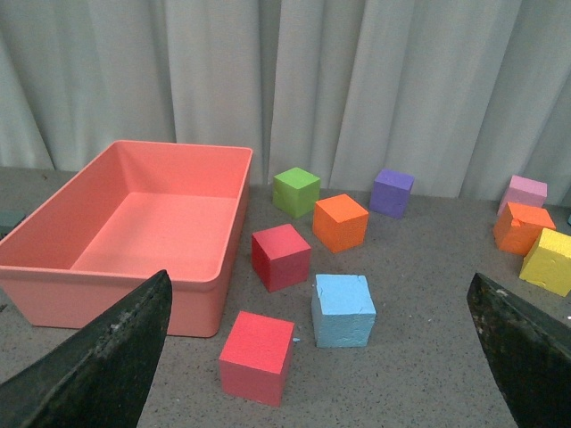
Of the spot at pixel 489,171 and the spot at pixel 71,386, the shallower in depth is the spot at pixel 71,386.
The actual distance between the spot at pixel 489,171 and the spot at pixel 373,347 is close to 48.3cm.
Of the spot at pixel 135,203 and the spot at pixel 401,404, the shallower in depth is the spot at pixel 401,404.
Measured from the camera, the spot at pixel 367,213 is 54.9cm away.
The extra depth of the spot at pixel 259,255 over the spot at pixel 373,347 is 6.4cm.
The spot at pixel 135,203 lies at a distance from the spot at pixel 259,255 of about 29.4cm.
